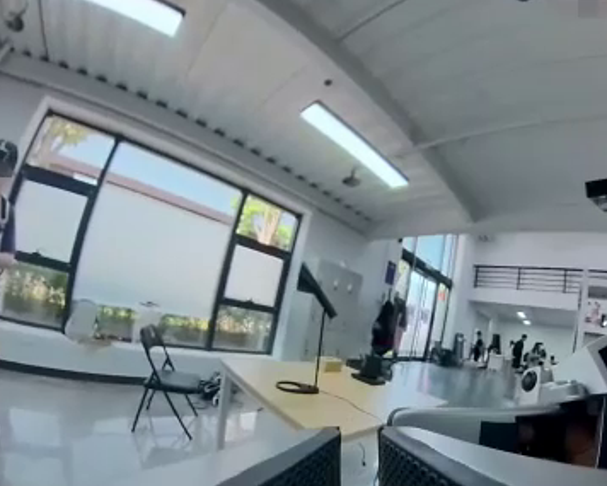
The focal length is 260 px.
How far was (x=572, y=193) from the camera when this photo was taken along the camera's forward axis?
1874 mm

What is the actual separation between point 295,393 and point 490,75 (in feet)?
7.384

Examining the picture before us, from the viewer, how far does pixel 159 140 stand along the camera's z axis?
2779mm

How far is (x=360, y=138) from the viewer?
199.2cm

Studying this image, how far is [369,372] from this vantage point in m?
1.447

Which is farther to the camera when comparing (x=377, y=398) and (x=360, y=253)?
(x=360, y=253)

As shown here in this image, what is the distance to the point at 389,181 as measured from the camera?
95.59 inches

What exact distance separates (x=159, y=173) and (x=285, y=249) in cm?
194.4

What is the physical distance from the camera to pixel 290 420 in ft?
2.547

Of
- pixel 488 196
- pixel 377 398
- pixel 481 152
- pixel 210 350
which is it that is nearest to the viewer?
pixel 377 398

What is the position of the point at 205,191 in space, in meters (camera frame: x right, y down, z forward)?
(-1.238, -0.665, 3.353)

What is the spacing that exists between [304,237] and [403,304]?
1981mm

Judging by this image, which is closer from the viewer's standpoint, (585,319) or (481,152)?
(585,319)

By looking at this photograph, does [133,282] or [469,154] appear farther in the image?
[133,282]

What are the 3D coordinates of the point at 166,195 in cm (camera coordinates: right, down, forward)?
(-162.9, -60.4, 307.9)

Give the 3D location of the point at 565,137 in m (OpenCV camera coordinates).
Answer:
(1.979, -0.994, 1.430)

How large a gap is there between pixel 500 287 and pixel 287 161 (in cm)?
449.8

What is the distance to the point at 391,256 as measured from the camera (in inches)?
188.92

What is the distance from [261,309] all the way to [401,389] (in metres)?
2.587

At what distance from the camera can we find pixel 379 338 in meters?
3.793

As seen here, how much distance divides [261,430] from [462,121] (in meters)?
3.110

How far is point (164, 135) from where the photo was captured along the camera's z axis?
2775 mm

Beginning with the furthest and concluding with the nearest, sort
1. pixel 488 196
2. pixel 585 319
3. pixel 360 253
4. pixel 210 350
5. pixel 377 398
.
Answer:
pixel 360 253 → pixel 210 350 → pixel 488 196 → pixel 585 319 → pixel 377 398
